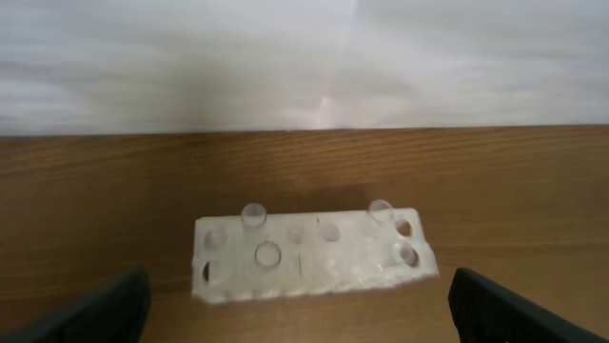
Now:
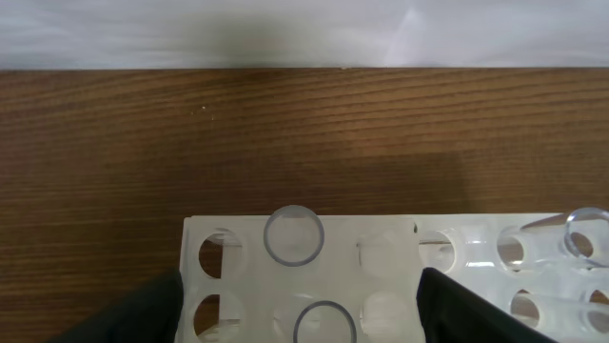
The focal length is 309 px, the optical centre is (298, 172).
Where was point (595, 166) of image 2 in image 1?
[449, 190]
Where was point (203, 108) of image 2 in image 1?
[191, 160]
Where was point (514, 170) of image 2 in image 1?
[399, 194]
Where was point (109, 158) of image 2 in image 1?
[125, 196]
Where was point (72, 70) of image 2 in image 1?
[96, 135]
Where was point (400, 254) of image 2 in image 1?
[311, 235]
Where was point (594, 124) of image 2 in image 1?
[448, 163]
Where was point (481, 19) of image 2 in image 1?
[368, 102]
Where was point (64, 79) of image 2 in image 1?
[90, 142]
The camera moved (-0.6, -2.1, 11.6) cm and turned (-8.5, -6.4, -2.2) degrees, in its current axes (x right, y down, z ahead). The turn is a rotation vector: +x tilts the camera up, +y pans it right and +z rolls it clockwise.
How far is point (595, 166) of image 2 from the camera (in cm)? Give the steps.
In image 1: (449, 190)
Lens distortion: small
Without the rotation = (449, 190) rotated by (8.5, 6.4, 2.2) degrees = (495, 151)
Parallax in x = 495 - 595 = -100 px
Pixels from centre = 495 - 298 = 197 px
Depth = (focal length × move right - pixels from centre × move ahead) / parallax = (309 × (-0.6) - 197 × 11.6) / (-100) = (-185.4 - 2285.2) / (-100) = -2470.6 / (-100) = 24.7 cm
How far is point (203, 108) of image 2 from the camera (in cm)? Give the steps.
In image 1: (191, 160)
Lens distortion: small
Without the rotation = (191, 160) rotated by (8.5, 6.4, 2.2) degrees = (228, 111)
Parallax in x = 228 - 203 = 25 px
Pixels from centre = 228 - 298 = -70 px
Depth = (focal length × move right - pixels from centre × move ahead) / parallax = (309 × (-0.6) - (-70) × 11.6) / 25 = (-185.4 - (-812)) / 25 = 626.6 / 25 = 25.1 cm
